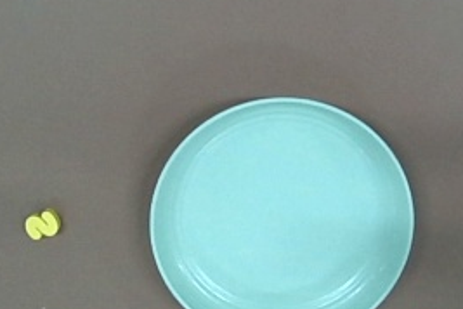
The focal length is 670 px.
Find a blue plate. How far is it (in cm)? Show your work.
Location: (280, 202)
Opposite edges: (151, 222), (413, 222)
Size in pixels = 413 - 151 = 262 px
Actual size ≈ 19.7 cm
Depth = focal length * actual size / size in pixels = 670 * 19.7 / 262 = 50.4 cm
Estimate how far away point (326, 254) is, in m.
0.535
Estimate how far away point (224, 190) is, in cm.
51.8
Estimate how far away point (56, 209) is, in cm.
52.0
